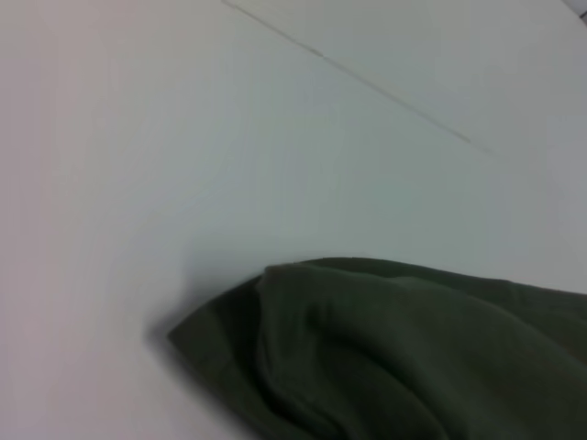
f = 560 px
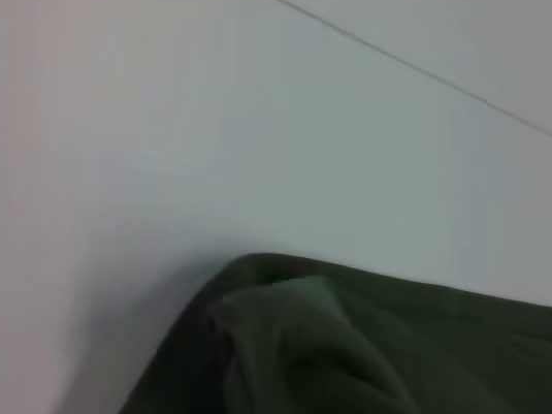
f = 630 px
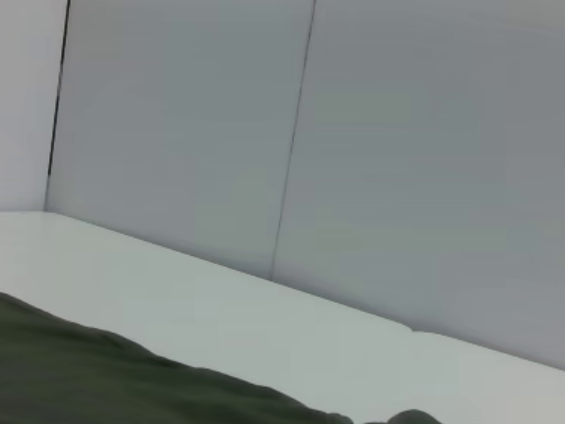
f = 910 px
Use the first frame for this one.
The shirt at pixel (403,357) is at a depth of 23 centimeters.
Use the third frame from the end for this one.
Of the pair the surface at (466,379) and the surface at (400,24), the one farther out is the surface at (400,24).
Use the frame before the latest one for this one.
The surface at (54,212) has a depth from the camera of 25 centimeters.
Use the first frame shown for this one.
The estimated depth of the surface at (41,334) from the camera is 16 centimeters.
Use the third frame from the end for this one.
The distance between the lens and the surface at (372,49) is 41 centimeters.
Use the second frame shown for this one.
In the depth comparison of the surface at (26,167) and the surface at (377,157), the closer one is the surface at (26,167).
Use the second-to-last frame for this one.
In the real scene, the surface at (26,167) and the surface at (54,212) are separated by 2 centimeters, point to point.
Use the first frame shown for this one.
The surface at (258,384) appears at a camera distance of 20 centimeters.
